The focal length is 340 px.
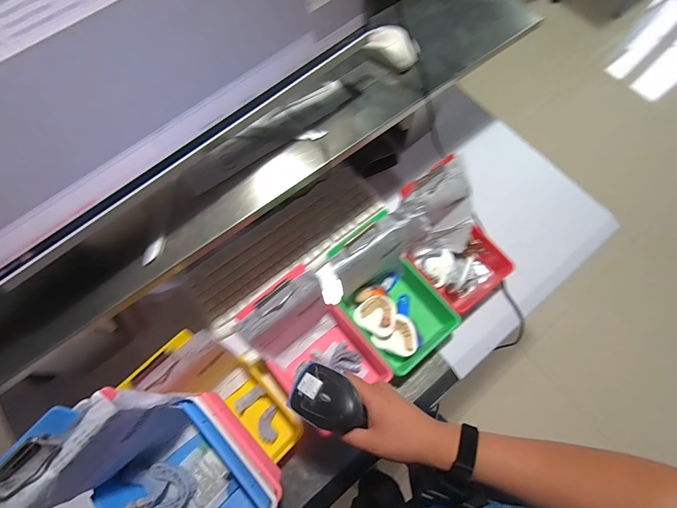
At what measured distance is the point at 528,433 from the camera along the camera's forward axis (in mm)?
1416

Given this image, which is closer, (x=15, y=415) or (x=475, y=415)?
(x=15, y=415)

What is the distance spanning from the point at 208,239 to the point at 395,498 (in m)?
0.97

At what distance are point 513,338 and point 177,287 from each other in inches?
26.29

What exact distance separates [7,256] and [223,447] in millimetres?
307

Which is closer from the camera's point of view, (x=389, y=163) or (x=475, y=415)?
(x=389, y=163)

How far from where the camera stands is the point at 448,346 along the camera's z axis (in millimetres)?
656

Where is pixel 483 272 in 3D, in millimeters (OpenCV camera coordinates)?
(293, 37, 694)

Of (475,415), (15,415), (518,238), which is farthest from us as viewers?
(475,415)

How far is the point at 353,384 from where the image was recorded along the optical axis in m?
0.42

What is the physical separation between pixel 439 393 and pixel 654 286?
138.4 cm

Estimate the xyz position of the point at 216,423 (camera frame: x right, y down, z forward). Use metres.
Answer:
(-0.151, 0.210, 0.427)

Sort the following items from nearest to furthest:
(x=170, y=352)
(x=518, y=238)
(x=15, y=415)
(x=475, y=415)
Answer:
(x=170, y=352) < (x=15, y=415) < (x=518, y=238) < (x=475, y=415)

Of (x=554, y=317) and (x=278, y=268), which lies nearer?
(x=278, y=268)

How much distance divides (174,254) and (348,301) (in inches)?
12.87

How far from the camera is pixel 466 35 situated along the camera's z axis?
62.7 cm

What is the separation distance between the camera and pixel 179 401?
1.366 ft

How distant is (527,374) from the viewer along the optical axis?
54.97 inches

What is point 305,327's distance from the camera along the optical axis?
2.121 ft

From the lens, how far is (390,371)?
0.58 m

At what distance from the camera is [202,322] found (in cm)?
64.5

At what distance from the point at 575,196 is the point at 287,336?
0.70 m

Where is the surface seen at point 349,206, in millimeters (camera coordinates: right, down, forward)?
(23, -101, 733)
